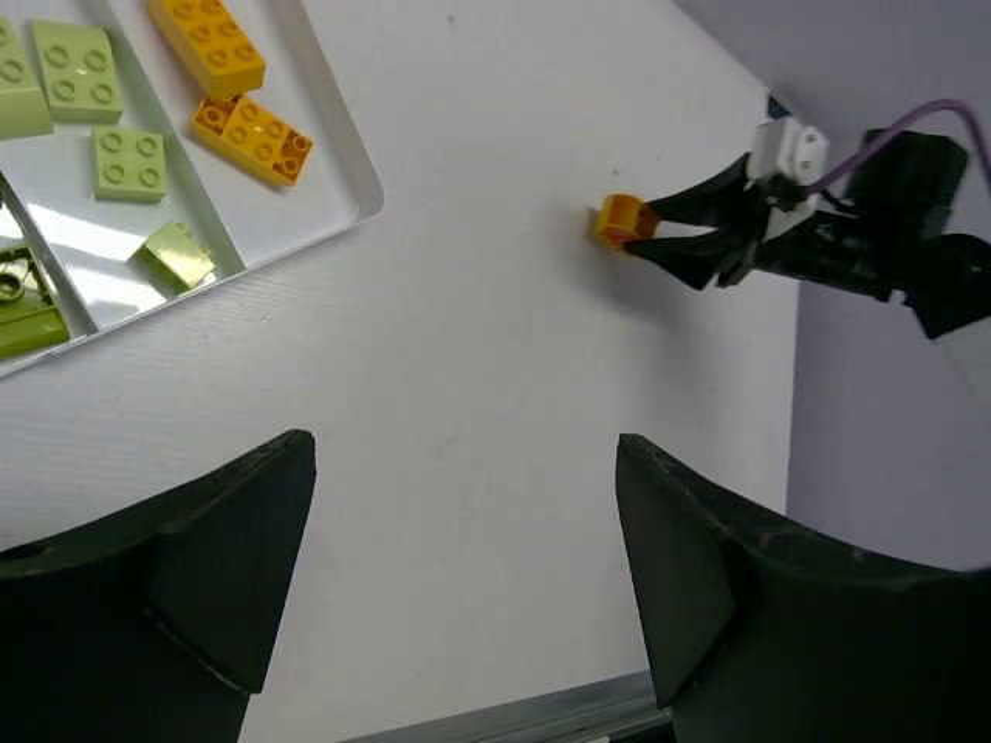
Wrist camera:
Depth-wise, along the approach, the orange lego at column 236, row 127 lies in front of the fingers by 24.3 cm.
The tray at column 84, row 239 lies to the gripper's left.
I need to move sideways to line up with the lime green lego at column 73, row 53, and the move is 19.8 cm left.
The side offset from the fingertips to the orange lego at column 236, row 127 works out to 13.6 cm left.
